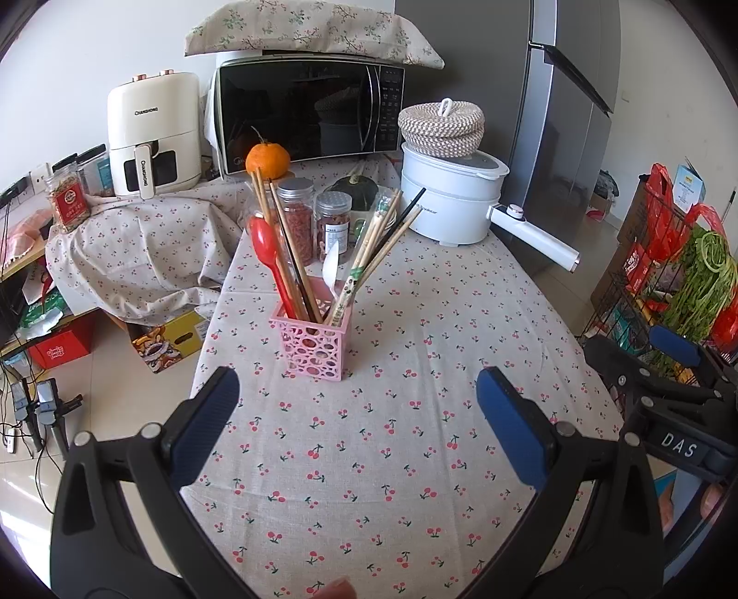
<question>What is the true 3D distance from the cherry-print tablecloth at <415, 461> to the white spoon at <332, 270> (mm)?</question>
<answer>221</answer>
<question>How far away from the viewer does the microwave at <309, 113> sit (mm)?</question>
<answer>533</answer>
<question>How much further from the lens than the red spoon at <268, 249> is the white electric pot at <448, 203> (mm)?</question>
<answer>249</answer>
